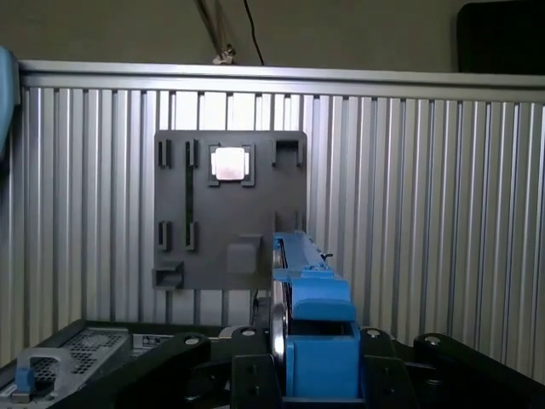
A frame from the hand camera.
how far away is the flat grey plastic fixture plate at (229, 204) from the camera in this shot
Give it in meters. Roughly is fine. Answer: Estimated at 0.45 m.
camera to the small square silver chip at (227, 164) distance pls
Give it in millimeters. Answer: Estimated at 438 mm.
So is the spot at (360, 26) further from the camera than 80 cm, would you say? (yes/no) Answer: Yes
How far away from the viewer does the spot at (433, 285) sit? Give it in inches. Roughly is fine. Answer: I'd say 18 in.
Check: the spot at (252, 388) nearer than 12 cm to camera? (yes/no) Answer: Yes
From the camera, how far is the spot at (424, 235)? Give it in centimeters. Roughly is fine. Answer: 46 cm or so.
